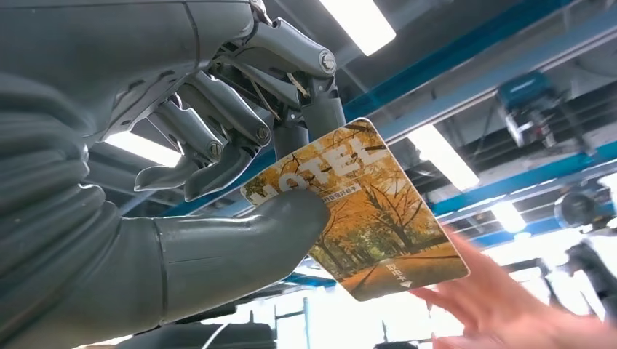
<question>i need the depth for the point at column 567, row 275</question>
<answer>137.7 cm.</answer>
